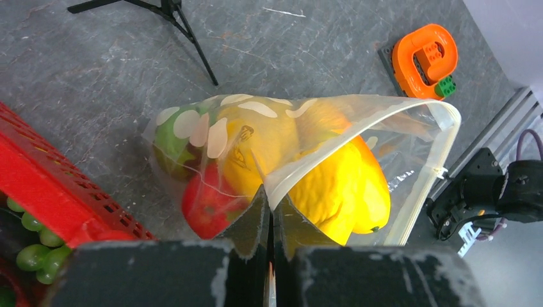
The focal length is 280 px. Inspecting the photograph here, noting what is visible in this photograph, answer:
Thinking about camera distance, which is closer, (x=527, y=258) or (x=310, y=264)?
(x=310, y=264)

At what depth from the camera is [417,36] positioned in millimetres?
471

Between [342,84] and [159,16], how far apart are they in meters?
0.282

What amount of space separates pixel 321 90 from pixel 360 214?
290mm

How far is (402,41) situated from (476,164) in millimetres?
276

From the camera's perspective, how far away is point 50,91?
12.33 inches

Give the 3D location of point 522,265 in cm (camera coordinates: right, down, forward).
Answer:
(49.7, 22.5, 55.3)

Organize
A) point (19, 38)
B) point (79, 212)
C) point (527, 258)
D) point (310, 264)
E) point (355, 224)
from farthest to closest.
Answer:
point (527, 258), point (19, 38), point (355, 224), point (79, 212), point (310, 264)

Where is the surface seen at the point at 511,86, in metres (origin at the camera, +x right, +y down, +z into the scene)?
(0.506, -0.146, 0.590)

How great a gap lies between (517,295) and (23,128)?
0.822 metres

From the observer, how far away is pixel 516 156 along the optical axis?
576 millimetres

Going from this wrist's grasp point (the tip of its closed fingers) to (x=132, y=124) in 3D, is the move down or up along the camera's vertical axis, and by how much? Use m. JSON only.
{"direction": "up", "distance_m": 0.055}

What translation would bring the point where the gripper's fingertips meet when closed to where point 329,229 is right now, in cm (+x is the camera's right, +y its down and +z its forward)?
(3.2, 2.4, 0.8)

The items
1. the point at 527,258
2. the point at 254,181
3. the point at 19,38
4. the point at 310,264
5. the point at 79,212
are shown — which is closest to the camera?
the point at 310,264

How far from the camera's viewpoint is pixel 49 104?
1.023 feet

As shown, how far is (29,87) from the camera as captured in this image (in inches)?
12.09

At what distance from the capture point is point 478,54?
562mm

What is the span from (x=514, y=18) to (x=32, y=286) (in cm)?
81.7

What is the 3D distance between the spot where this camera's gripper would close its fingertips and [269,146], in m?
0.023

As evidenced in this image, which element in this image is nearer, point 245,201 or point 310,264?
point 310,264

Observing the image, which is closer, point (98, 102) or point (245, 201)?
point (245, 201)

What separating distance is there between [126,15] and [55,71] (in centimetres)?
10.8

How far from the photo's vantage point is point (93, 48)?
0.331 metres

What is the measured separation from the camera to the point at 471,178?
49.1cm

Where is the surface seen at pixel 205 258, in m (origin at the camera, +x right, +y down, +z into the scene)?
(-0.008, 0.012, 0.033)

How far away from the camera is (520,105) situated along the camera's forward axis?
592 mm

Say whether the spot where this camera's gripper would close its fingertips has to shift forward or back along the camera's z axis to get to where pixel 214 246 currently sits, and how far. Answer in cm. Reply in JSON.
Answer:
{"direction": "back", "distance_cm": 11.5}
